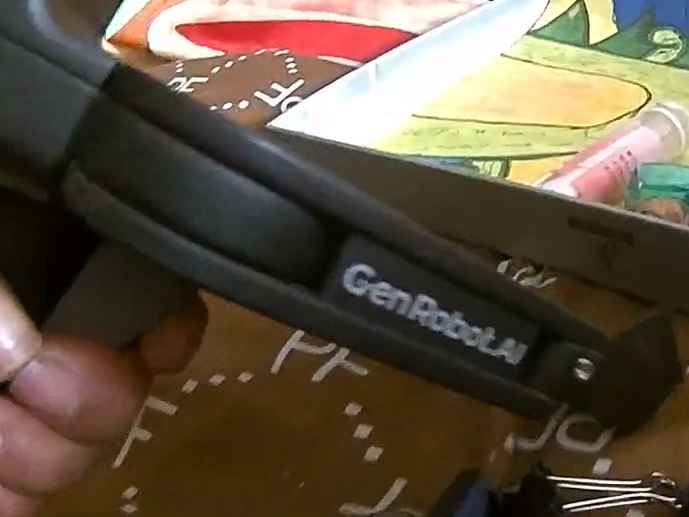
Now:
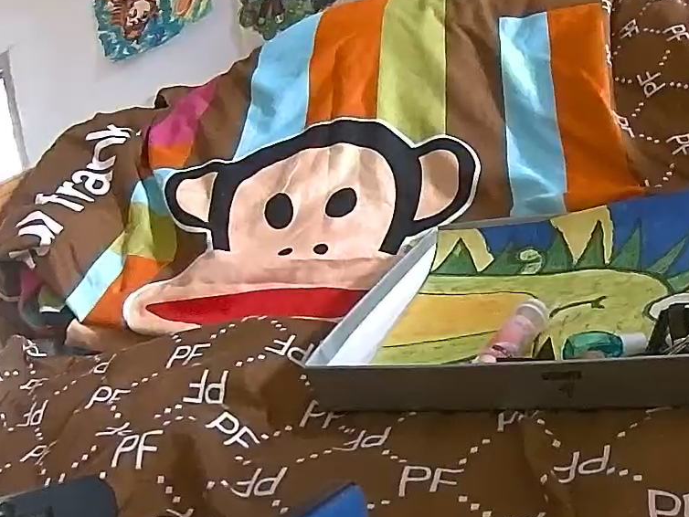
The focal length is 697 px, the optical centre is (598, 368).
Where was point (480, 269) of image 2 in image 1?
[593, 41]
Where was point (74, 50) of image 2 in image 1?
out of view
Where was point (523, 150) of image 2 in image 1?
out of view
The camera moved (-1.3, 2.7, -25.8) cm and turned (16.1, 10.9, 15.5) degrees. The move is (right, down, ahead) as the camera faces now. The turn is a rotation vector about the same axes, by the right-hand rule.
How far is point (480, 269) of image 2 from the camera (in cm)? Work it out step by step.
In image 1: (593, 41)
Lens distortion: too large to triangulate
Estimated depth: about 76.9 cm
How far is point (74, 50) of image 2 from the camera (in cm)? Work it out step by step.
In image 1: out of view, so can't triangulate
Estimated depth: about 193.6 cm
